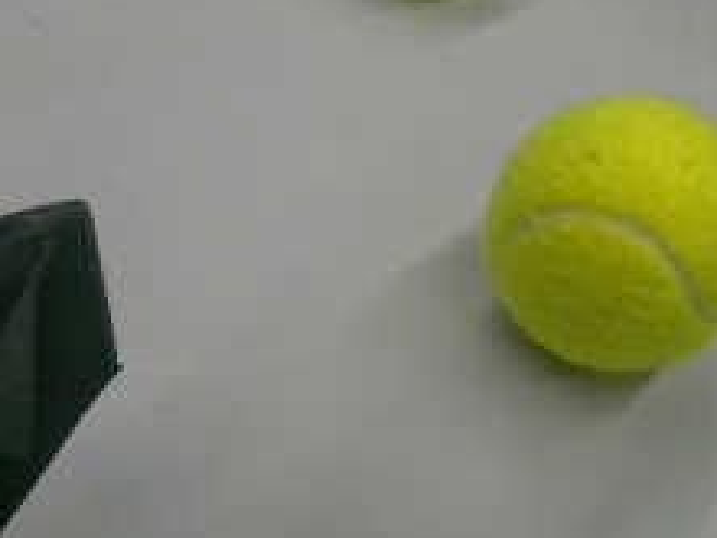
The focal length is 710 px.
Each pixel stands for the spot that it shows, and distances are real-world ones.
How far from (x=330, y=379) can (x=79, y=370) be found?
0.329ft

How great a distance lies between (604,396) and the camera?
0.578 ft

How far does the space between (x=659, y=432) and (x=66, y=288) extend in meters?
0.144

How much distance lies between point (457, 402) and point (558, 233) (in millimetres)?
53

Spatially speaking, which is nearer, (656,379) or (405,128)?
(656,379)

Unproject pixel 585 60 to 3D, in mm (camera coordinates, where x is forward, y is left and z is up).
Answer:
(286, -94, 87)

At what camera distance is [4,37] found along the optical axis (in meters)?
0.282

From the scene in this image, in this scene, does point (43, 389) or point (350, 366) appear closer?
point (43, 389)

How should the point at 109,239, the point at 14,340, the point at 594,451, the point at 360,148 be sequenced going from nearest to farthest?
1. the point at 14,340
2. the point at 594,451
3. the point at 109,239
4. the point at 360,148

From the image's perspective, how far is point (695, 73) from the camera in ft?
0.927

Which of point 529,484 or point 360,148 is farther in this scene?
point 360,148

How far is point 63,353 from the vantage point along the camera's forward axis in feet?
0.264

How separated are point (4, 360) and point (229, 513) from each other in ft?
0.312

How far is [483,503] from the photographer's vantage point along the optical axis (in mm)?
157

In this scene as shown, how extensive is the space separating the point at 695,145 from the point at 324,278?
0.341ft

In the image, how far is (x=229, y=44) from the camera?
0.931 ft

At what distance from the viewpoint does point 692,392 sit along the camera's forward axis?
0.580 ft

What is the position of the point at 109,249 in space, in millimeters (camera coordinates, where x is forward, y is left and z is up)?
(208, 70, 6)

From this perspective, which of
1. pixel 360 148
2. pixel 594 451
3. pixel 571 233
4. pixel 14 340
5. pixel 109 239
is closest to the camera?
pixel 14 340

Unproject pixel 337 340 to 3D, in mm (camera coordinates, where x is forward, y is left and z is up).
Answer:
(187, 5, -19)

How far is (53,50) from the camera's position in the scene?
27.7cm

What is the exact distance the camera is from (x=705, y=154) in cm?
14.2

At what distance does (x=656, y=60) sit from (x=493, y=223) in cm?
17.3
